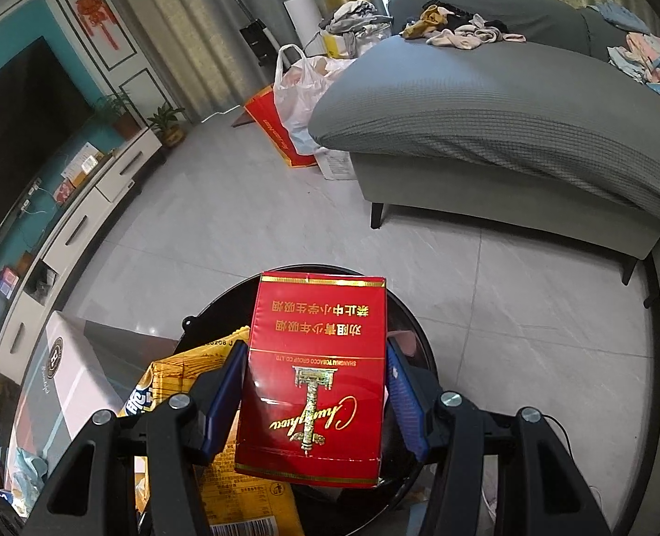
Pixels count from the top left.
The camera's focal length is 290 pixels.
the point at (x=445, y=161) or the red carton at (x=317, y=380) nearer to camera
The red carton at (x=317, y=380) is nearer.
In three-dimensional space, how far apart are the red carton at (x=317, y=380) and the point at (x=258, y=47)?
About 1.735 m.
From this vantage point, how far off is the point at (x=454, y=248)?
It's 0.681 m away.
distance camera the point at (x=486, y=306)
Somewhere near 0.571 m.
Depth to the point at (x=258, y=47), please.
Depth: 1.209 m.
